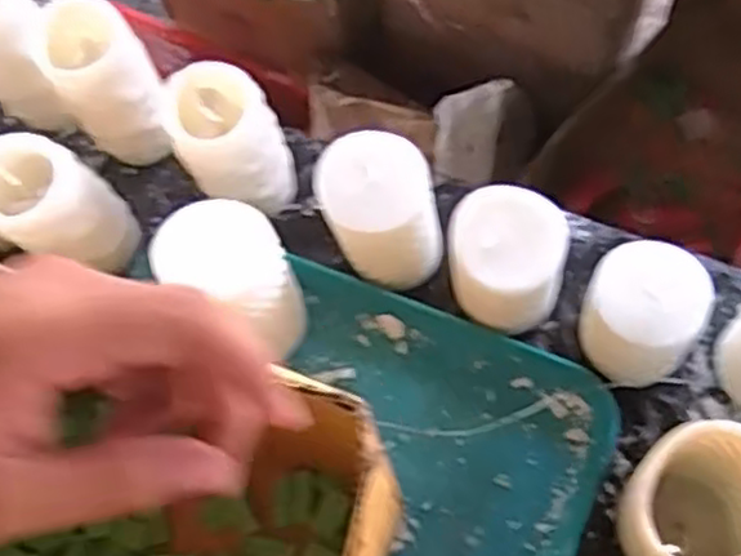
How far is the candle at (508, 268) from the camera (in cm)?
55.1
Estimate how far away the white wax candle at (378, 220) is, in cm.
57.1
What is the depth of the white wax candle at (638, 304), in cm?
55.0
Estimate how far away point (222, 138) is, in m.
0.542
